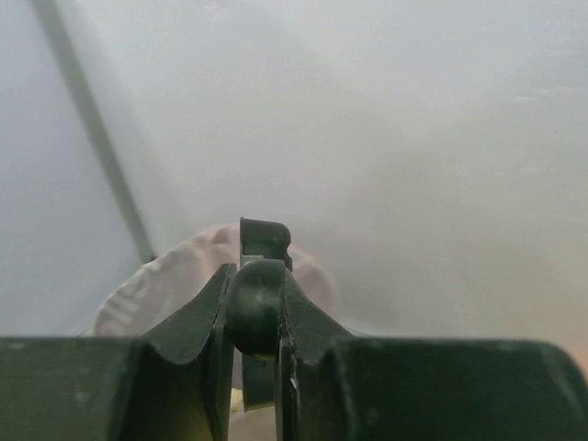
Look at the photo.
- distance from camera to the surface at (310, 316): 94 millimetres
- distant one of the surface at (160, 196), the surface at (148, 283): The surface at (160, 196)
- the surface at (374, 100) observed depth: 509 millimetres
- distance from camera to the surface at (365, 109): 523 millimetres
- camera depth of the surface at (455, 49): 436 millimetres
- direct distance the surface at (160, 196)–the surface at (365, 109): 515 millimetres
